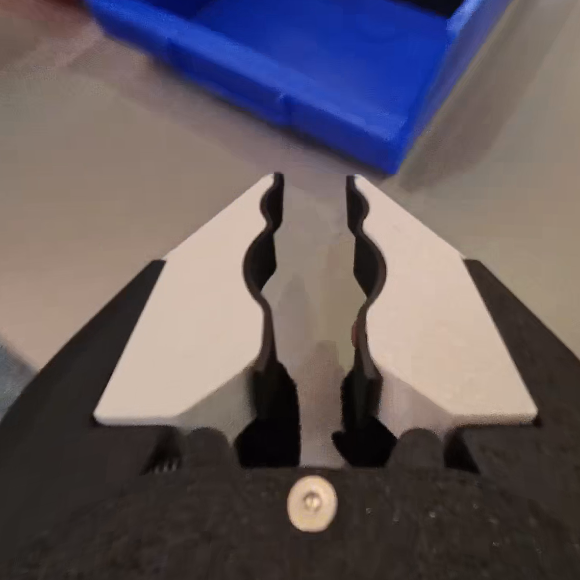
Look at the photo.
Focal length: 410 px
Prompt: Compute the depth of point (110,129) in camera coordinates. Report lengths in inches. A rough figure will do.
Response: 10

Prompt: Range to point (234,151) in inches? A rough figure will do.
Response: 9

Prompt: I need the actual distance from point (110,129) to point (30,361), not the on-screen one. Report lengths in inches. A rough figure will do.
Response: 5

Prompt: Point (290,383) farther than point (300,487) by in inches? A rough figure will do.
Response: 5

